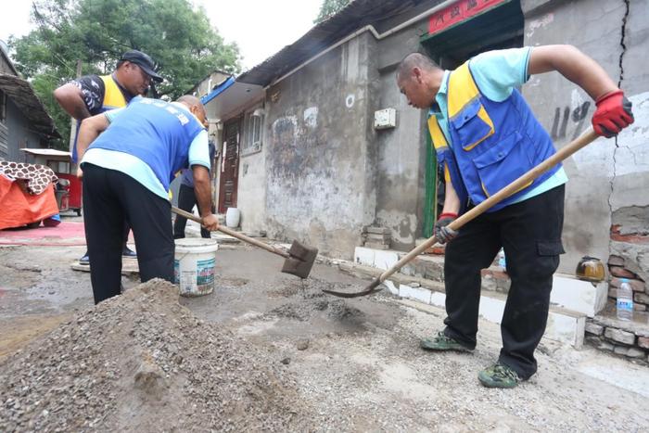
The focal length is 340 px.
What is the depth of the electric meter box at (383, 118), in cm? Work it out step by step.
Opposite edges: (373, 118), (396, 118)
True span ≈ 29.8 cm
Span in pixels = 396 - 373 = 23 px
Depth = focal length · true span / span in pixels = 340 · 29.8 / 23 = 440.5 cm
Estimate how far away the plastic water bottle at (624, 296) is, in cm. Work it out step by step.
Opposite edges: (625, 278), (624, 320)
True span ≈ 28.9 cm
Span in pixels = √((625 - 624)² + (320 - 278)²) = 42 px
Depth = focal length · true span / span in pixels = 340 · 28.9 / 42 = 234.0 cm
